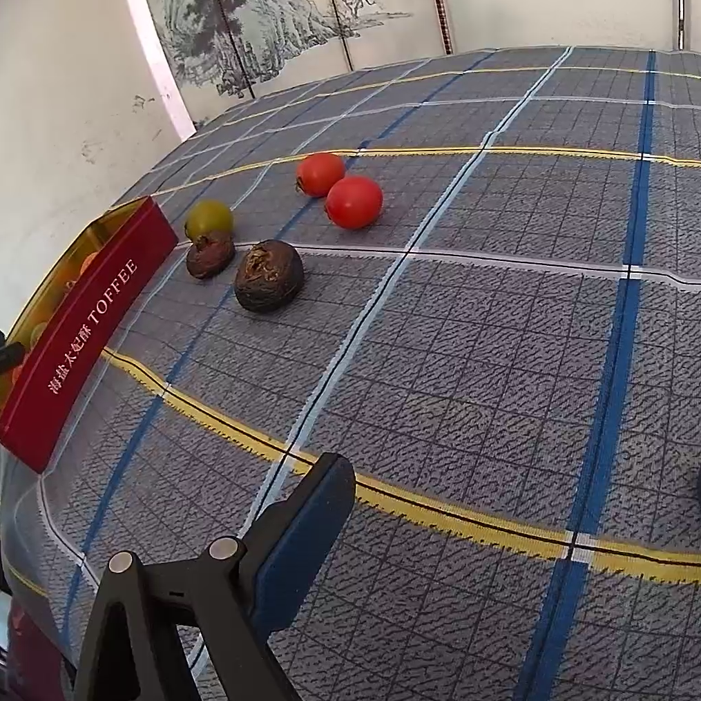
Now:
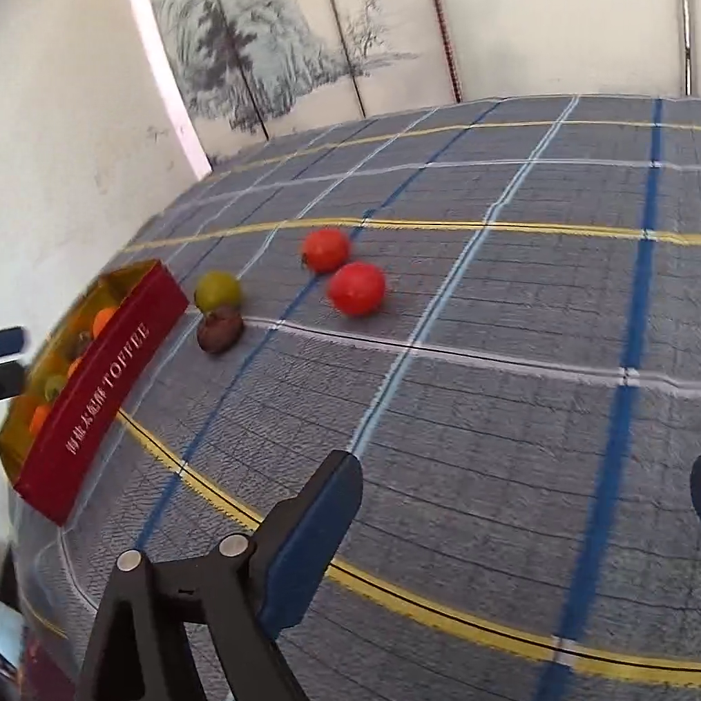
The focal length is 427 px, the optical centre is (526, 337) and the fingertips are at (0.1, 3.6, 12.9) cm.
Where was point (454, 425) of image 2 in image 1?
[452, 318]
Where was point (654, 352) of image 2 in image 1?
[657, 252]
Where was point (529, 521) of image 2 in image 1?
[534, 408]
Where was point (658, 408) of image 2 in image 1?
[664, 300]
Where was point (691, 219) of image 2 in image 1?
[687, 146]
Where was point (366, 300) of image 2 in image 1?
[362, 211]
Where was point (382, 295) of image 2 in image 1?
[379, 207]
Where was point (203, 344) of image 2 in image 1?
[192, 270]
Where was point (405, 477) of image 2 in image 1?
[400, 371]
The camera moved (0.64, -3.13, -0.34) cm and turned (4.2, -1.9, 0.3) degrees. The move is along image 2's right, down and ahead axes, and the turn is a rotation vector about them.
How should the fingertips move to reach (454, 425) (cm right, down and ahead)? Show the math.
Match in image 1: (452, 318)
Lens distortion: small
With the camera's turn undone = (452, 318) rotated by (-4.2, 1.9, -0.3) degrees = (467, 350)
Disparity in y = 350 - 425 = -75 px
Pixels from centre = 350 - 337 = 13 px
Depth = (focal length * move down - pixels from centre * move ahead) / disparity = (427 * (-3.13) - 13 * (-0.34)) / (-75) = (-1336.51 - (-4.42)) / (-75) = -1332.09 / (-75) = 17.8 cm
Right of the camera = (x - centre x) * depth / focal length = (454 - 526) * 17.8 / 427 = -3.0 cm
Down from the camera = (y - centre y) * depth / focal length = (425 - 337) * 17.8 / 427 = 3.7 cm
Offset = (right, down, depth) - fingertips = (-3.0, 3.7, 17.8) - (0.1, 3.6, 12.9) = (-3.1, 0.1, 4.9) cm
Between the fingers? no
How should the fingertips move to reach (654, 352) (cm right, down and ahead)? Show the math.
Match in image 1: (657, 252)
Lens distortion: too large to triangulate
Depth ~ 18.2 cm
Right of the camera ~ 5.6 cm
Down from the camera ~ 0.7 cm
Offset = (right, down, depth) - fingertips = (5.6, 0.7, 18.2) - (0.1, 3.6, 12.9) = (5.5, -2.9, 5.3) cm
Between the fingers? no
